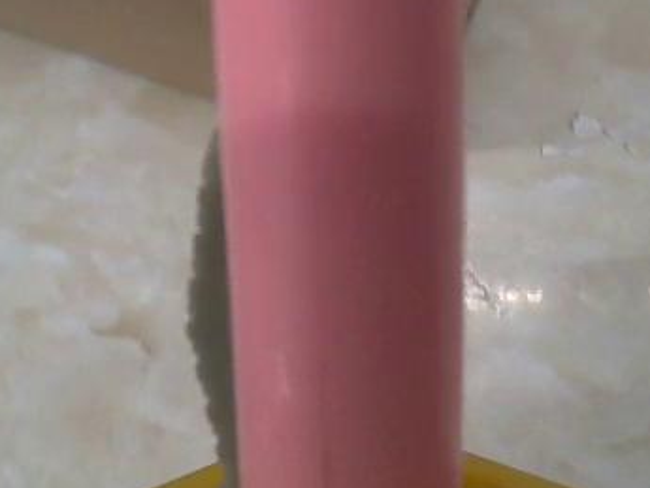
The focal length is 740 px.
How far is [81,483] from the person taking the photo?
25.3cm

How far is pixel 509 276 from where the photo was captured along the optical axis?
21.1 cm

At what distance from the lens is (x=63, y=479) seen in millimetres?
255

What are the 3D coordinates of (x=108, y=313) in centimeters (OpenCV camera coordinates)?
(-7.3, 2.3, 25.5)

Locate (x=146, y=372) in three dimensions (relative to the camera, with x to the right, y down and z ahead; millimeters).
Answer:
(-59, 42, 248)

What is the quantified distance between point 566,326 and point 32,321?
0.590ft

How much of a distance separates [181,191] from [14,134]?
0.076 metres

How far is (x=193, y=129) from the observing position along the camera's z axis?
25.0cm

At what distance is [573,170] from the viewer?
0.208 metres

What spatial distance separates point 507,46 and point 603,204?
5.5cm

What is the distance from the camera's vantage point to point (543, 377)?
0.206 metres

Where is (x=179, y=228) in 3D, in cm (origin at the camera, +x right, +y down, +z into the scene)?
(-4.8, -0.5, 24.8)

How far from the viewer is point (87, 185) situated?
0.861 feet

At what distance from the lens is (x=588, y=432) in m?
0.201

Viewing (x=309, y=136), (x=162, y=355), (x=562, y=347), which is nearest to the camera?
(x=309, y=136)

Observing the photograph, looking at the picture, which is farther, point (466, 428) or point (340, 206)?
point (466, 428)

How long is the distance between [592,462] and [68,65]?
0.219 metres

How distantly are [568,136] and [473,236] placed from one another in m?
0.039

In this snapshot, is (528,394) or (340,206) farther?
(528,394)

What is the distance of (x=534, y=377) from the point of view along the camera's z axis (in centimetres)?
20.7

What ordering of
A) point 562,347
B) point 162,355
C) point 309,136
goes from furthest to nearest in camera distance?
1. point 162,355
2. point 562,347
3. point 309,136

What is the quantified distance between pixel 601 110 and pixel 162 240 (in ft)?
0.475

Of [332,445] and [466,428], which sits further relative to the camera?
[466,428]
